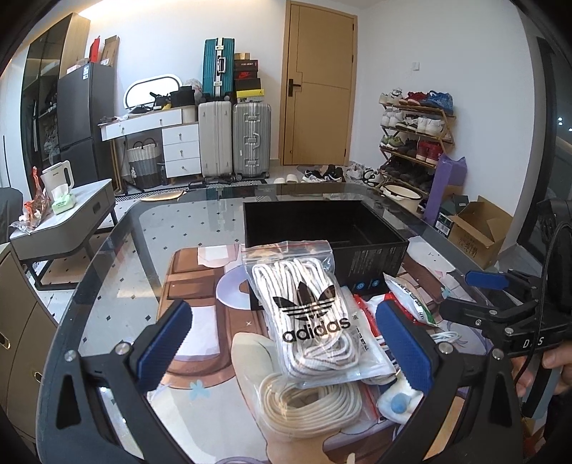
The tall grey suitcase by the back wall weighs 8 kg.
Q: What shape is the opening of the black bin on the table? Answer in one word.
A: Rectangular
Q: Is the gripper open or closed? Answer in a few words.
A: The gripper is open.
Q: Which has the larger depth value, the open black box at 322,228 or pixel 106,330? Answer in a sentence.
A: Ranking the open black box at 322,228 and pixel 106,330 by depth, the farther comes out as the open black box at 322,228.
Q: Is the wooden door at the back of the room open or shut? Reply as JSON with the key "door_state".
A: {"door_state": "shut"}
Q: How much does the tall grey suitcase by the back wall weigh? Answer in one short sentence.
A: The tall grey suitcase weighs 8 kg.
